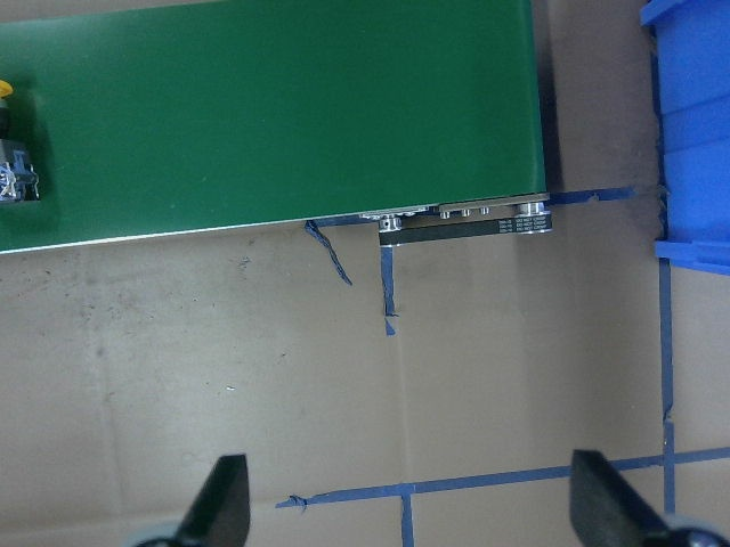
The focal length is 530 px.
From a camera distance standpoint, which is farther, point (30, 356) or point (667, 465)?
point (667, 465)

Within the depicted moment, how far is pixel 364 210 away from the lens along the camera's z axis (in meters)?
0.365

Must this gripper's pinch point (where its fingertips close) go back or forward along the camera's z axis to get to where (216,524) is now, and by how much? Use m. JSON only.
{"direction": "back", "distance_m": 0.045}

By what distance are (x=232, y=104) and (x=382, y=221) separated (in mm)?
133

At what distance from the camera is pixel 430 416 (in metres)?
0.457

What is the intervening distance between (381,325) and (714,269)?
9.91 inches

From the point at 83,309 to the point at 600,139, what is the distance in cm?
45.0

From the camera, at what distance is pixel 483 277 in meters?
0.448

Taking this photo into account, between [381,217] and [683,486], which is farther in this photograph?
[683,486]

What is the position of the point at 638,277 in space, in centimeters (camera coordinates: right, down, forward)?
(23.1, 0.3, 45.3)

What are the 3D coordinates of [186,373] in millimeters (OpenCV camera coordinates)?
(-152, 84, 445)

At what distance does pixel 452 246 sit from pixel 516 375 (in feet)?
0.410

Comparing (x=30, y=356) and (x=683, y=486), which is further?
(x=683, y=486)

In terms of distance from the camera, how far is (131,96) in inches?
13.99

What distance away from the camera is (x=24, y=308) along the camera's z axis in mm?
434

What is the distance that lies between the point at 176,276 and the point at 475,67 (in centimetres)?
28.2

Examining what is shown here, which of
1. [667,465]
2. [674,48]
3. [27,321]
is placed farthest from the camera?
[667,465]

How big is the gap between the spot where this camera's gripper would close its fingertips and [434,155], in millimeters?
250

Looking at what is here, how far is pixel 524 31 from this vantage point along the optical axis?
0.362 metres

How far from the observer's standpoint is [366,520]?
0.464 meters

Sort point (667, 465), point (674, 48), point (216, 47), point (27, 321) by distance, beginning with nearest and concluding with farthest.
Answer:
point (216, 47), point (674, 48), point (27, 321), point (667, 465)

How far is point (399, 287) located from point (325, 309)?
65 mm

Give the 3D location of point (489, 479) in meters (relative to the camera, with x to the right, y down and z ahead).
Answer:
(0.107, 0.181, 0.465)

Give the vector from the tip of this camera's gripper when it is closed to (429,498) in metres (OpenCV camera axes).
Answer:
(0.043, 0.140, 0.304)

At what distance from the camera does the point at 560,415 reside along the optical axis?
0.462 metres

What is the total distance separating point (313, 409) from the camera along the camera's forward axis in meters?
0.453

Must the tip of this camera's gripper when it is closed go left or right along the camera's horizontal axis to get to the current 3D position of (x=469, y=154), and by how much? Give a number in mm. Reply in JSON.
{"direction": "right", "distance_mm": 58}
